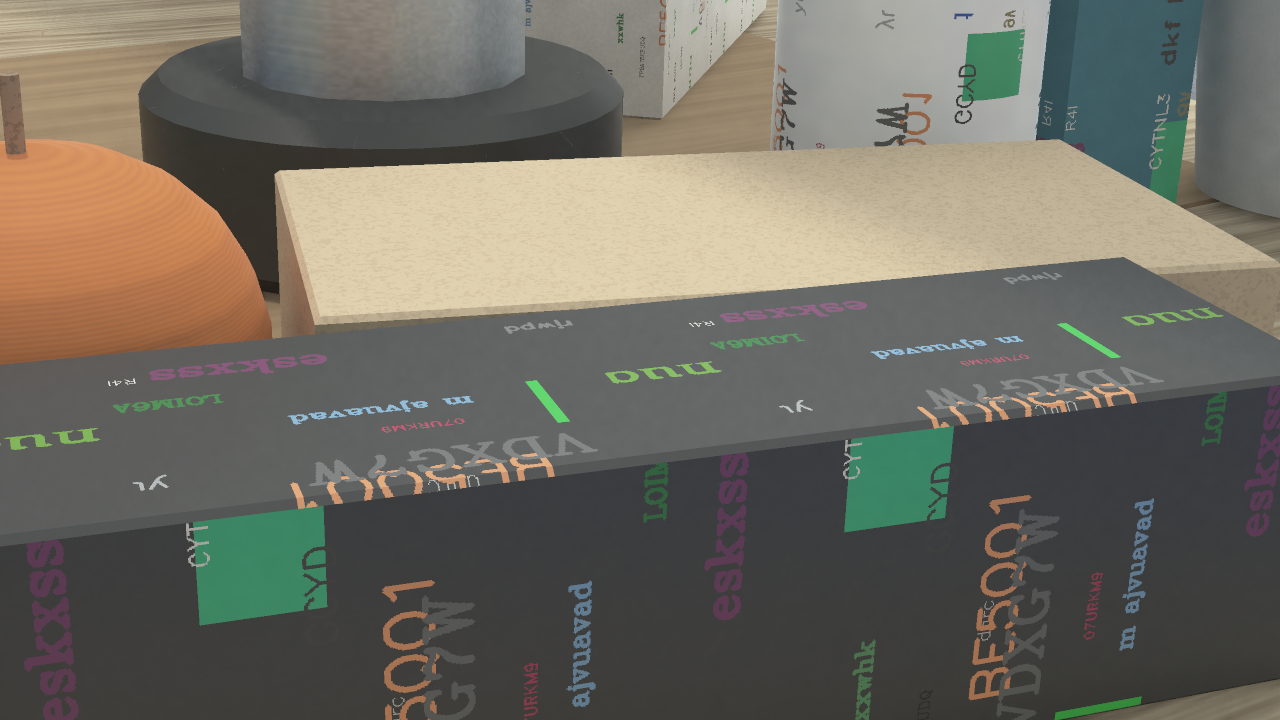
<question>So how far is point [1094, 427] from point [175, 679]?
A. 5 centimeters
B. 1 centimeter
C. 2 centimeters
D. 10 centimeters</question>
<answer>D</answer>
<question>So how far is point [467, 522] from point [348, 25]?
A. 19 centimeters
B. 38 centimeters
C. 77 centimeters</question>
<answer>A</answer>
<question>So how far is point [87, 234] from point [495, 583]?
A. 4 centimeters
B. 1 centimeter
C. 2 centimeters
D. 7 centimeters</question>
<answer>D</answer>
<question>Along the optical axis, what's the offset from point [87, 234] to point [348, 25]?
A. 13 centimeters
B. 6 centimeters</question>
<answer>A</answer>
